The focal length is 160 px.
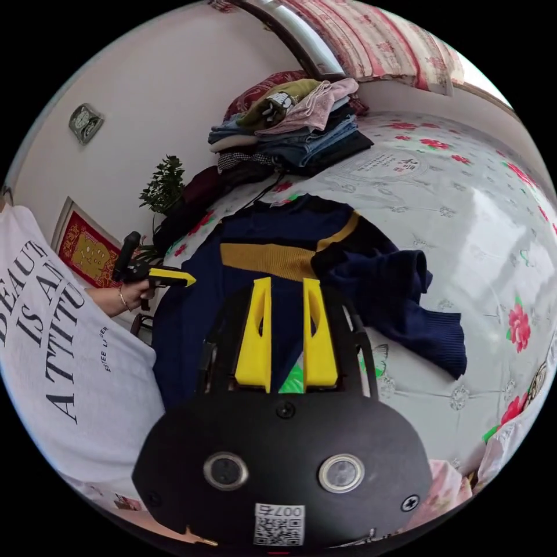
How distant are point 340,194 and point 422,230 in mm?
304

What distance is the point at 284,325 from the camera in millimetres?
324

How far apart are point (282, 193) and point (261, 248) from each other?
0.360 metres

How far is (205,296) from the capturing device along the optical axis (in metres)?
0.501

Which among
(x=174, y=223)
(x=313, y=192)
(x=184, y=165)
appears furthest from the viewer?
(x=184, y=165)

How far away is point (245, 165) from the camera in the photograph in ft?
2.925

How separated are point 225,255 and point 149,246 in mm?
1699

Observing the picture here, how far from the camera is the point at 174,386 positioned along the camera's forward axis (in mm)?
357

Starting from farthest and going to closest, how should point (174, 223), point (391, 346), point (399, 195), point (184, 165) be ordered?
point (184, 165), point (174, 223), point (399, 195), point (391, 346)

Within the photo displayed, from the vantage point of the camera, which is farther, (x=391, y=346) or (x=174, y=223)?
(x=174, y=223)

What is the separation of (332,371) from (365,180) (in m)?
0.660

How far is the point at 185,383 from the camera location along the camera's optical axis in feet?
1.137

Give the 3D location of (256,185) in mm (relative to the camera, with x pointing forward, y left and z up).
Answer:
(911, 146, 628)

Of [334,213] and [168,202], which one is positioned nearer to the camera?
[334,213]

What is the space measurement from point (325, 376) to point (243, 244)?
0.560m

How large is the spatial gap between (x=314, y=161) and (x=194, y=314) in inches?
31.40

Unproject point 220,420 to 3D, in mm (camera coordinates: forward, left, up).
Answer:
(41, 20, -45)

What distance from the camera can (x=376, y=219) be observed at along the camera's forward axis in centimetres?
36.8

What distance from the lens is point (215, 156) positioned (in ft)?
4.875

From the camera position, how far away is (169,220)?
1.022m

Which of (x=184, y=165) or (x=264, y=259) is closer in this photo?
(x=264, y=259)

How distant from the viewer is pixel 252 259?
0.497 m

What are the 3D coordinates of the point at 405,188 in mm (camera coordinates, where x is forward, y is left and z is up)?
(373, -404, 311)
